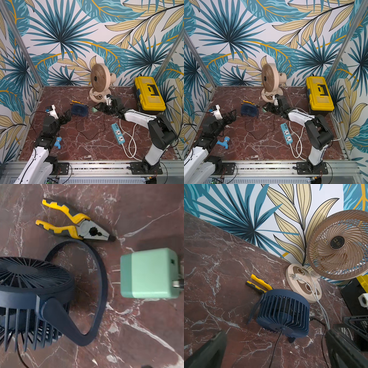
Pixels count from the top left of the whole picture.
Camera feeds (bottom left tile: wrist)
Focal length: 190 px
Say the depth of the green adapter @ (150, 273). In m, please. Approximately 0.178 meters.
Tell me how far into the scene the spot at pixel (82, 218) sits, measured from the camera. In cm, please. 25.5 centimeters.
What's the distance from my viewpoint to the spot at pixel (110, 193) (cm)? Estimated at 24.9 centimeters.
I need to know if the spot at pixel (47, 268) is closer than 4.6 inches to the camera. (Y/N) N
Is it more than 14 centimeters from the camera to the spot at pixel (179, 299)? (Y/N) Y
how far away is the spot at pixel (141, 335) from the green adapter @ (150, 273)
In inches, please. ~2.5 inches
